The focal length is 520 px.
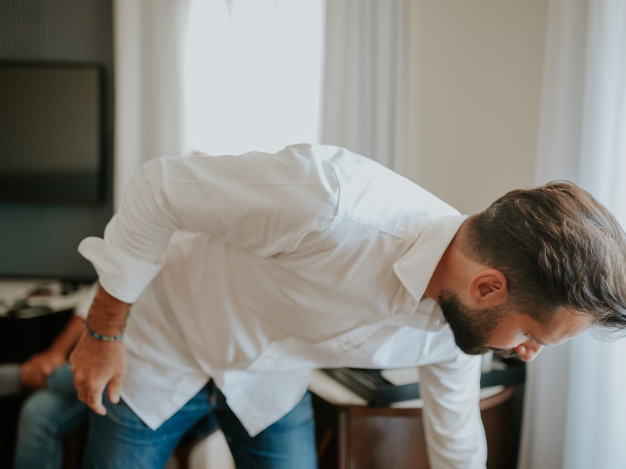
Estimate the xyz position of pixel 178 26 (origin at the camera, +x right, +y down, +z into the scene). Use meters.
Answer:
(-0.60, -0.93, 2.34)

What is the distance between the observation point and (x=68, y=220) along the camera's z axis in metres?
2.65

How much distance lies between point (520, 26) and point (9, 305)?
225 centimetres

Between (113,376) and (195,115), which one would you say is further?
(195,115)

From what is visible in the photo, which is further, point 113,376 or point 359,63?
point 359,63

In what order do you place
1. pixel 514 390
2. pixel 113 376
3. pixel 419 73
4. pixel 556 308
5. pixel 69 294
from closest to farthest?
pixel 556 308, pixel 113 376, pixel 514 390, pixel 419 73, pixel 69 294

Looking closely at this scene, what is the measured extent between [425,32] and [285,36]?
0.58m

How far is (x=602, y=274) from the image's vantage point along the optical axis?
80 centimetres

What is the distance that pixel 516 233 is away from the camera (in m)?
0.85

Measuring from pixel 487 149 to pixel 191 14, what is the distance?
1433 millimetres

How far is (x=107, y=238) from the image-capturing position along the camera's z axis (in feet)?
3.40

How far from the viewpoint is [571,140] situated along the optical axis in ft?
4.62

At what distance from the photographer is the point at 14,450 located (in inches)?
82.4

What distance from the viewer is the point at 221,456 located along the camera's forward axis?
83.1 inches

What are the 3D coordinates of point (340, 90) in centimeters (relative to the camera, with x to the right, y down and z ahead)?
(11, -59, 213)

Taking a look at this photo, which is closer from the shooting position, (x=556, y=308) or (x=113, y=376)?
(x=556, y=308)

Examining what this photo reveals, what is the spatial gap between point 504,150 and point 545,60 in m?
0.34

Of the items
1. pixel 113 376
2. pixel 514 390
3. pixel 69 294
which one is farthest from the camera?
pixel 69 294

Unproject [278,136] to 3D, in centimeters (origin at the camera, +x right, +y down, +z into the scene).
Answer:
(-15, -42, 224)

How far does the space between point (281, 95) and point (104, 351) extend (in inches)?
57.5

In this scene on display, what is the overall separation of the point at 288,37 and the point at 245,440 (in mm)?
1617

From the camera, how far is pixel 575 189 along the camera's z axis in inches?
34.2

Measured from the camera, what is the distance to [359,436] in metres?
1.45
